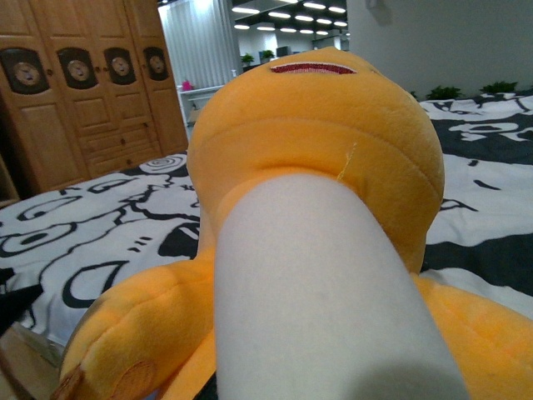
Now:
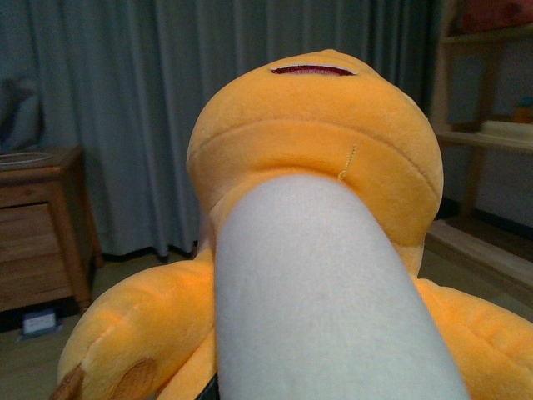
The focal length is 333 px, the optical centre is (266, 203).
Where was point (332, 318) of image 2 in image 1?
moved
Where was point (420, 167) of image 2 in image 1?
moved
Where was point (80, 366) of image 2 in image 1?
on the gripper
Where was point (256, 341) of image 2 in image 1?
moved
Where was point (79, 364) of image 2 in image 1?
on the gripper
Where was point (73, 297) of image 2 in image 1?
hidden
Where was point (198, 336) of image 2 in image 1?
moved
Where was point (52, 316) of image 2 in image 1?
hidden
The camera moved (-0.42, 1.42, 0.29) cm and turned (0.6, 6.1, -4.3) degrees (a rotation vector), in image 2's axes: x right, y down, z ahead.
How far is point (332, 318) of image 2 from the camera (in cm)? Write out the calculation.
Same point in image 1: it moved, so can't triangulate
Depth ≈ 7.4 cm
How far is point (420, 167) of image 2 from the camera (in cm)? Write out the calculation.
Same point in image 1: it moved, so can't triangulate
Depth ≈ 10.6 cm
